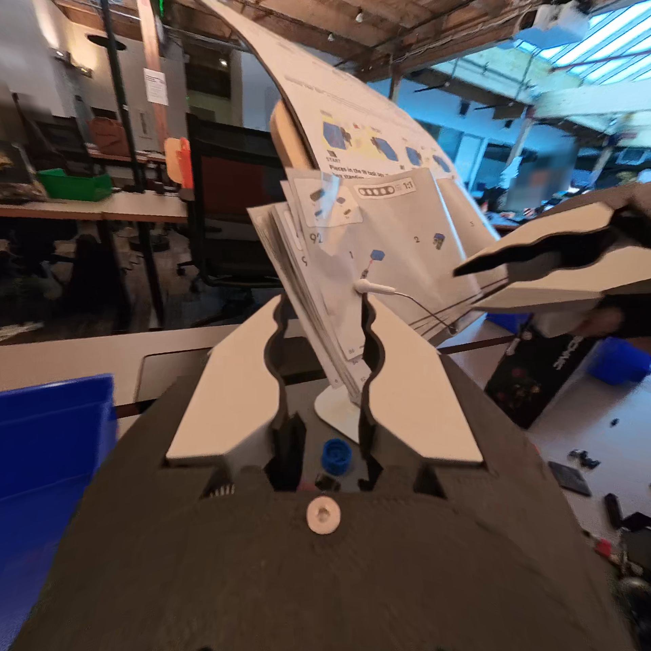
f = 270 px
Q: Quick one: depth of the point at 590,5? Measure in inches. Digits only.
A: 115.3
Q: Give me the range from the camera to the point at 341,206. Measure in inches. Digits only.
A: 7.6
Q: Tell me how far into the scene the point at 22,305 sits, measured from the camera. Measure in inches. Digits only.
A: 63.6
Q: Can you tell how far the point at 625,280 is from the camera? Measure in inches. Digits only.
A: 5.9
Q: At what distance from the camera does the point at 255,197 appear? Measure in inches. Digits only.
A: 44.8
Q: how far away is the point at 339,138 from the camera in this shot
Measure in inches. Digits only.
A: 9.2
